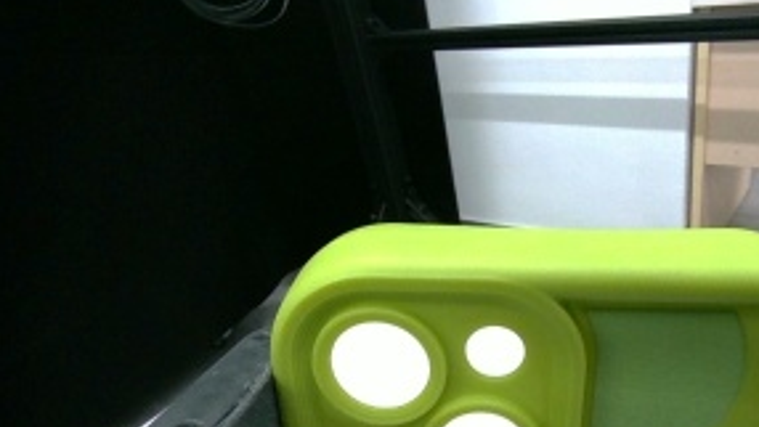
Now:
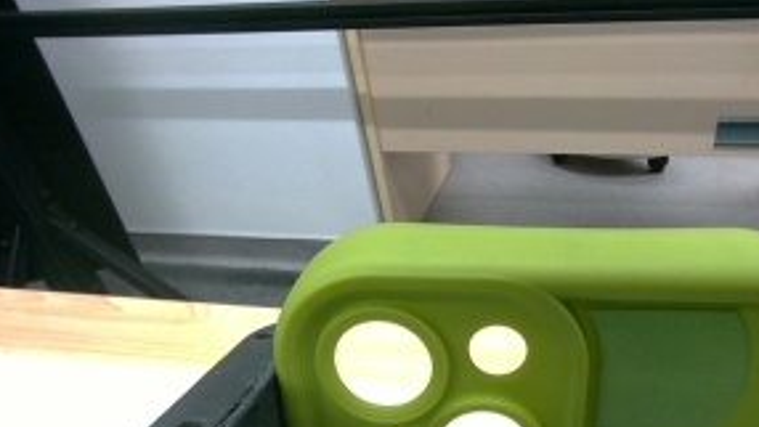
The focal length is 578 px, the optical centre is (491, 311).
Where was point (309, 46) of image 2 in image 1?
[659, 57]
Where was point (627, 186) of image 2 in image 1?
out of view
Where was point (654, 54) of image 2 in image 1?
out of view
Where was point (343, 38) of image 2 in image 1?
[694, 50]
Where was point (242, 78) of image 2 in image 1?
[585, 86]
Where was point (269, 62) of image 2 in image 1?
[614, 72]
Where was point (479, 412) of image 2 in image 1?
moved
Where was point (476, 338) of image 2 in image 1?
moved
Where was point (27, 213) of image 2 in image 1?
[394, 193]
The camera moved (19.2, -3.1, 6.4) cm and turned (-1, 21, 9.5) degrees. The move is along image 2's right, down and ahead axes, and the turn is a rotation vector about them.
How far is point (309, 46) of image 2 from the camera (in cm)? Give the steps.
Same point in image 1: (659, 57)
Lens distortion: small
With the camera's turn undone = (659, 57) rotated by (1, -21, -9.5) degrees = (400, 45)
Shift in x = 400 - 309 = 91 px
Pixels from centre = 400 - 491 = -91 px
Depth = (focal length * move right - pixels from centre * move ahead) / shift = (578 * 19.2 - (-91) * 6.4) / 91 = (11097.6 - (-582.4)) / 91 = 11680 / 91 = 128.4 cm
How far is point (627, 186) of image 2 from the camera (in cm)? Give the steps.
Same point in image 1: out of view, so can't triangulate
Depth by eye: about 187.0 cm
